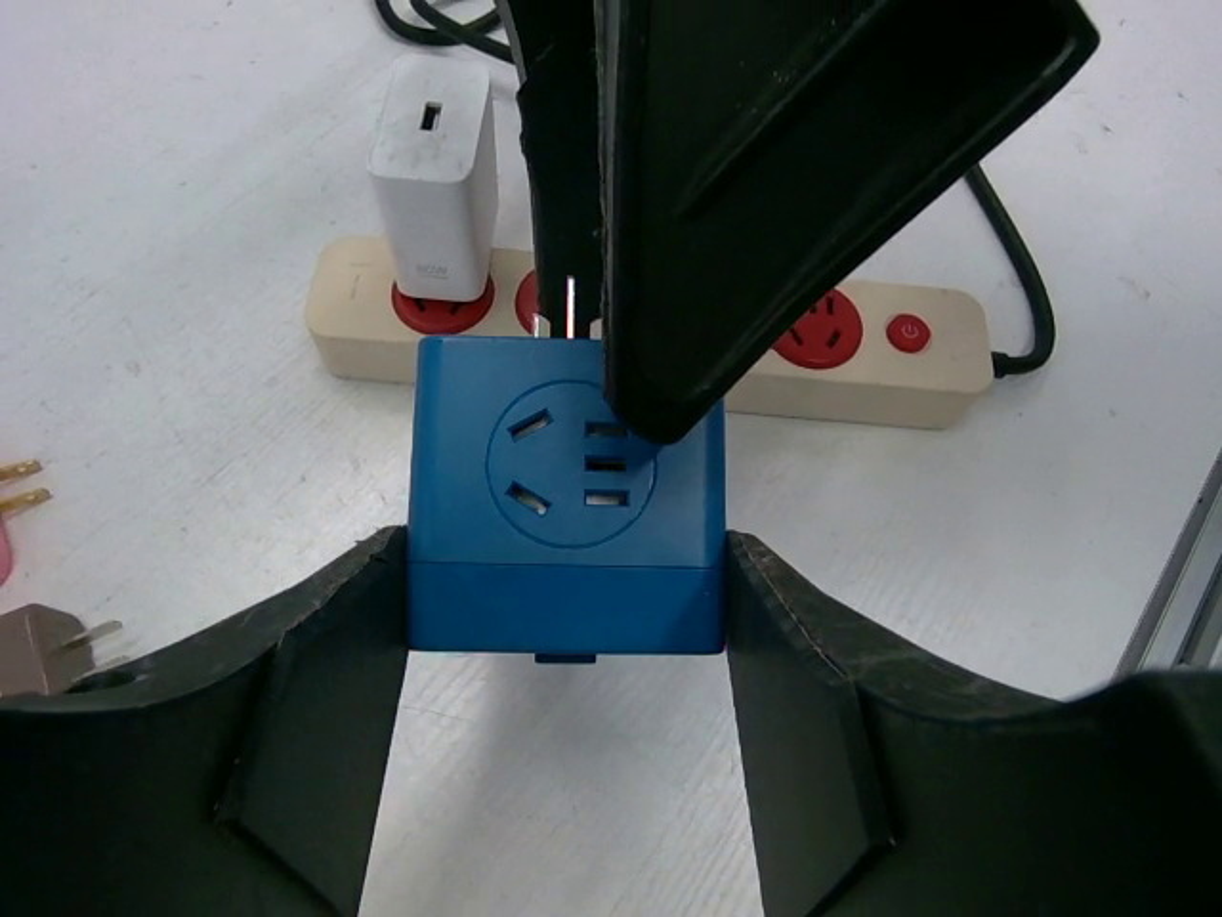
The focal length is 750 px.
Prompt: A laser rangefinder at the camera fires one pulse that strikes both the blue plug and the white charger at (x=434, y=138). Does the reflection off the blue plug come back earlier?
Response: yes

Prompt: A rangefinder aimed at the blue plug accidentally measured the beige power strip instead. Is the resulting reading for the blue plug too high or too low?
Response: too high

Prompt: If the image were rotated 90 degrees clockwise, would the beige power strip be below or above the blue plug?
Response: below

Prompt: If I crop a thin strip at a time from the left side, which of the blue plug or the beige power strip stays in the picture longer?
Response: the beige power strip

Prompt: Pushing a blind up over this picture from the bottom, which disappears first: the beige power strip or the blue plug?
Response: the blue plug

